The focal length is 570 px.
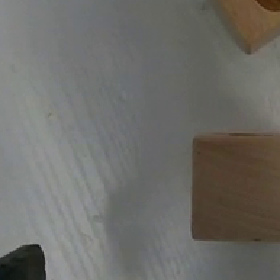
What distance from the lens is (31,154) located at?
200 mm

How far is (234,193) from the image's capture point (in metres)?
0.160

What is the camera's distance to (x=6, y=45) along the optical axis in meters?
0.200

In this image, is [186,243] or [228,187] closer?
[228,187]

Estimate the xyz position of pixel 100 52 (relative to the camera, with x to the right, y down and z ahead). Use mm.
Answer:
(-12, -29, 194)

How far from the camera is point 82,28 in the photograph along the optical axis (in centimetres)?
19.5

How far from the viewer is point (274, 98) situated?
7.25 inches

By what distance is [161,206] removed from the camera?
193mm

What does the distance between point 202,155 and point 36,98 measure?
0.219 ft

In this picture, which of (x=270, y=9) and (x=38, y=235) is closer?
(x=270, y=9)

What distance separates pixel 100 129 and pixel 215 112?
3.9 centimetres

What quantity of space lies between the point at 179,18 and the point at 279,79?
38 mm

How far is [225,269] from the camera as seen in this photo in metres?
0.189

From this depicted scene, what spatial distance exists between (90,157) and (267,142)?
6.5 centimetres

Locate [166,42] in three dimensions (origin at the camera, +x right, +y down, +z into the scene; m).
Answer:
(0.009, -0.032, 0.190)

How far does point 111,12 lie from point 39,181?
62 mm

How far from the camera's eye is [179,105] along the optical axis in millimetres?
190

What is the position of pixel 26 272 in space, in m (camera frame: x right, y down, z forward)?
(-0.026, 0.031, 0.138)

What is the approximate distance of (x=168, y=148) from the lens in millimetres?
191

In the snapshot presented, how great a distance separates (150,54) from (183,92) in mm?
16

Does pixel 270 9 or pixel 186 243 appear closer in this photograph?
pixel 270 9
